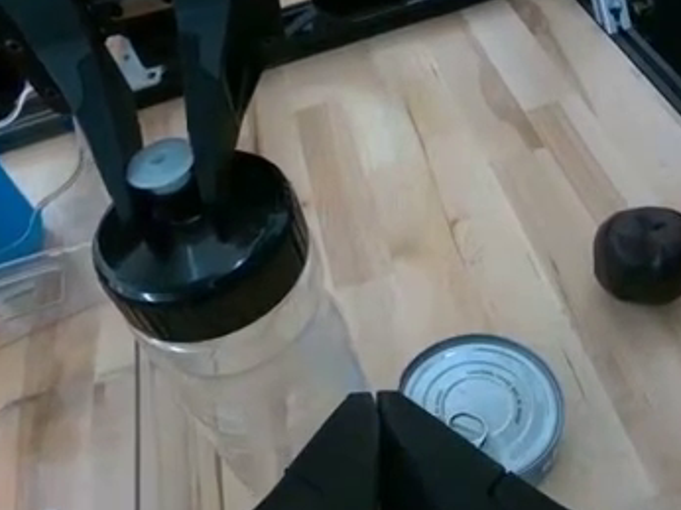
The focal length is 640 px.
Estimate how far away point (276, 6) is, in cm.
20.5
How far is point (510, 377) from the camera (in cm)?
33.2
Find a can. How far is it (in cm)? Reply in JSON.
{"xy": [481, 382], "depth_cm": 33.5}
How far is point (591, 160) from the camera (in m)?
0.452
